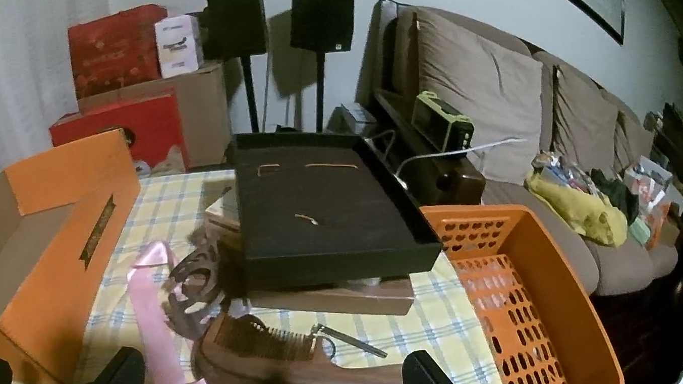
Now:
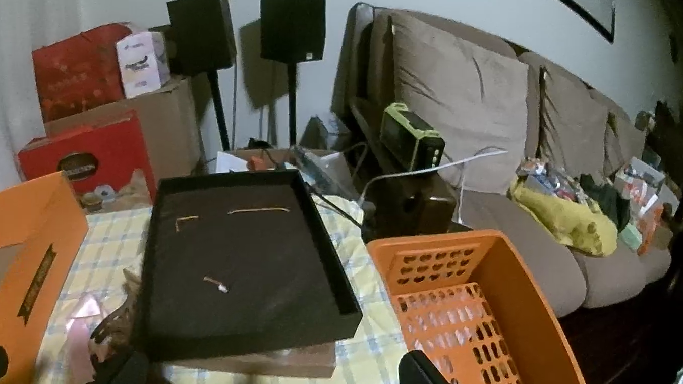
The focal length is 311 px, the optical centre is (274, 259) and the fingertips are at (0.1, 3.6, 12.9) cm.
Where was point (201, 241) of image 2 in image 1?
[283, 186]
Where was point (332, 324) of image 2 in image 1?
[419, 252]
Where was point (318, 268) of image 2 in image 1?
[395, 211]
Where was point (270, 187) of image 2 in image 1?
[336, 149]
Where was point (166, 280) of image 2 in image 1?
[257, 216]
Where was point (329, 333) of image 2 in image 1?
[414, 261]
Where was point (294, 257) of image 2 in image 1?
[373, 201]
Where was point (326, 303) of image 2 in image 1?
[407, 239]
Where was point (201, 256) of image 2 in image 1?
[286, 198]
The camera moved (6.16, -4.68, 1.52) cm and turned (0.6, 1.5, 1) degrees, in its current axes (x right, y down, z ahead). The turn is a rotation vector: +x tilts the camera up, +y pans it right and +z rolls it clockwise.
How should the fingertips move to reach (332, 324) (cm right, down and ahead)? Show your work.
Same point in image 1: (419, 252)
Lens distortion: too large to triangulate
Depth ~ 19.4 cm
Right of the camera ~ 3.7 cm
Down from the camera ~ 4.2 cm
From the fingertips = (right, down, depth) - fingertips = (3.7, 4.2, 19.4) - (0.1, 3.6, 12.9) = (3.6, 0.6, 6.5) cm
Is that point where the fingertips would close? no
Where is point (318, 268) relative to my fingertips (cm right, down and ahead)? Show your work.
Same point in image 1: (395, 211)
Lens distortion: too large to triangulate
Depth ~ 24.0 cm
Right of the camera = (x - centre x) * depth / focal length = (318 - 274) * 24.0 / 311 = 3.4 cm
Down from the camera = (y - centre y) * depth / focal length = (268 - 259) * 24.0 / 311 = 0.7 cm
From the fingertips = (right, down, depth) - fingertips = (3.4, 0.7, 24.0) - (0.1, 3.6, 12.9) = (3.3, -2.9, 11.1) cm
Is that point where the fingertips would close? no
